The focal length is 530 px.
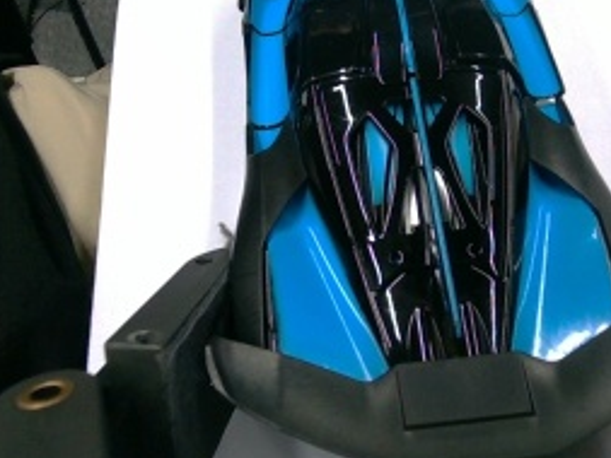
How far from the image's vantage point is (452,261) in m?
0.072

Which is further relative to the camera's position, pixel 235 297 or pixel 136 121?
pixel 136 121

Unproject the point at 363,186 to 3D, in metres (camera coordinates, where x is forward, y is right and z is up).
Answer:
(0.078, 0.009, 0.006)

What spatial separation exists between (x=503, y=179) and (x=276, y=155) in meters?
0.036

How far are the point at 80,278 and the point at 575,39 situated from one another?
0.658 feet

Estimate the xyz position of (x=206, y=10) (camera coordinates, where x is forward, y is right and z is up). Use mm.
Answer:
(160, -28, 64)

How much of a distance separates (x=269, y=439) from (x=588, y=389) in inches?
2.19

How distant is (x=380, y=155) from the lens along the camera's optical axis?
79mm

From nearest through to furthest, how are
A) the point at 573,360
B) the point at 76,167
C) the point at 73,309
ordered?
the point at 573,360
the point at 73,309
the point at 76,167

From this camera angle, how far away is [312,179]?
82mm

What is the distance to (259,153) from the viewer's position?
88 mm

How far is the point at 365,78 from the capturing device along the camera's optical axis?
8.4cm

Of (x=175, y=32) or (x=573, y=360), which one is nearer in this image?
(x=573, y=360)

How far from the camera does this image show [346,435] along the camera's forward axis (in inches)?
2.41

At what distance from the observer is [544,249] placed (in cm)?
7.3

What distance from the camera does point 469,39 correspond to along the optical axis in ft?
0.279

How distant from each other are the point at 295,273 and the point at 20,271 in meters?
0.170

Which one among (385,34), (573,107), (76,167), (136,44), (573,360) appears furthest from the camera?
(76,167)

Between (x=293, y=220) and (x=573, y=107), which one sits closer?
(x=293, y=220)

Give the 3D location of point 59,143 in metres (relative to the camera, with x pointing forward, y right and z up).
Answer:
(0.269, -0.116, 0.041)

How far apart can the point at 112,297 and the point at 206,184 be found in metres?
0.033

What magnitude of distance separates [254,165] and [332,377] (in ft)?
0.125

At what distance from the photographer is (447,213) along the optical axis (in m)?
0.074
